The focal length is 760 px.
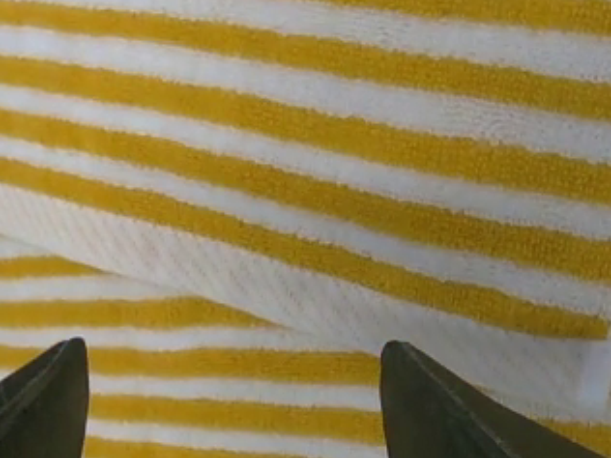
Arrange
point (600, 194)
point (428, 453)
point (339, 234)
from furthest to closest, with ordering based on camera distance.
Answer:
point (339, 234)
point (600, 194)
point (428, 453)

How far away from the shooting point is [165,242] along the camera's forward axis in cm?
21.2

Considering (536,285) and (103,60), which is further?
(103,60)

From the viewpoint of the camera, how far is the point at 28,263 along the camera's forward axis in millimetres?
247

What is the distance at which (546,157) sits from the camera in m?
0.167

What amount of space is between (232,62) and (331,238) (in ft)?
0.166

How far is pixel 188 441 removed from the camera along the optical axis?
9.12 inches

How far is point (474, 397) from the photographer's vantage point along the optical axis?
0.368 ft

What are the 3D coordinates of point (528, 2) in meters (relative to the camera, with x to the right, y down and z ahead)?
(0.045, -0.046, 0.161)

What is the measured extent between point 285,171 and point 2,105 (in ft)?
0.322

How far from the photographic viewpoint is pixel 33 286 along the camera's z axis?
0.248 m

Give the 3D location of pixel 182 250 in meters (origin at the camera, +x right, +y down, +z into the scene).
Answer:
(-0.034, 0.006, 0.211)

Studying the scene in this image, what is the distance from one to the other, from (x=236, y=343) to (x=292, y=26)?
89mm

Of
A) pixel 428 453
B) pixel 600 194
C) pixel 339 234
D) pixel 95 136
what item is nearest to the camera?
pixel 428 453

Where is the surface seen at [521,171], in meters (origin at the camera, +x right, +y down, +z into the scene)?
(0.046, -0.012, 0.169)

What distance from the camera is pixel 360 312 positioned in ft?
0.631

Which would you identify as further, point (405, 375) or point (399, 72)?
point (399, 72)

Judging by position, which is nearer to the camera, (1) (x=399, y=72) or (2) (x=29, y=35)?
(1) (x=399, y=72)

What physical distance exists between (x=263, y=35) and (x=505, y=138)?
6.2cm

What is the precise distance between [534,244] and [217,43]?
0.297ft

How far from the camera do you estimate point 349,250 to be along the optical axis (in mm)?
189

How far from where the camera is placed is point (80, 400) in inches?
5.42

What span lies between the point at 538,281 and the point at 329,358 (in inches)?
2.37
